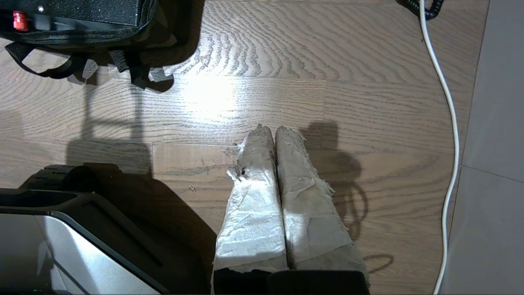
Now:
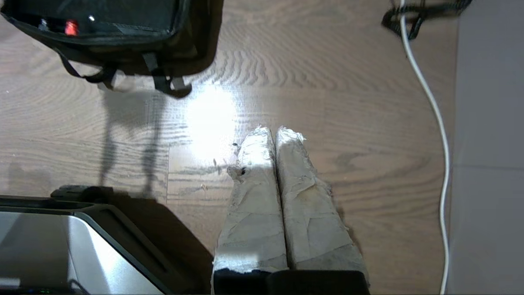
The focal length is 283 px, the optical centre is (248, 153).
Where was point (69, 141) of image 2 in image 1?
[44, 140]
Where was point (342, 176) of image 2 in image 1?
[341, 176]
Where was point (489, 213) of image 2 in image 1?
[497, 225]
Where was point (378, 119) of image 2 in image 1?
[384, 114]
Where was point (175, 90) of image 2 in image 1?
[155, 83]
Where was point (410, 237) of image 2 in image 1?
[409, 238]
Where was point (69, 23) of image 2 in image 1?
[17, 15]
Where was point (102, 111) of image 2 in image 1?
[75, 107]
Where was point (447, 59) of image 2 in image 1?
[471, 42]
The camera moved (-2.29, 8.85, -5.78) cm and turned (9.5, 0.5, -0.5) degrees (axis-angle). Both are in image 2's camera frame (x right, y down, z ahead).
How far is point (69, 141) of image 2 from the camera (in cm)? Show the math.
In image 1: (44, 140)
Lens distortion: small
Without the rotation = (44, 140) rotated by (-9.5, -0.5, 0.5) degrees = (39, 185)
Parallax in y = 185 - 141 = 44 px
Pixels from centre = 185 - 153 = 32 px
Depth = (focal length · move down - pixels from centre · move ahead) / parallax = (283 · 8.85 - 32 · (-5.78)) / 44 = (2504.55 - (-184.96)) / 44 = 2689.51 / 44 = 61.1 cm
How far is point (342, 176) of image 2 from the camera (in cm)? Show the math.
In image 1: (341, 176)
Lens distortion: small
Without the rotation = (341, 176) rotated by (-9.5, -0.5, 0.5) degrees = (340, 225)
Parallax in y = 225 - 176 = 49 px
Pixels from centre = 225 - 153 = 72 px
Depth = (focal length · move down - pixels from centre · move ahead) / parallax = (283 · 8.85 - 72 · (-5.78)) / 49 = (2504.55 - (-416.16)) / 49 = 2920.71 / 49 = 59.6 cm
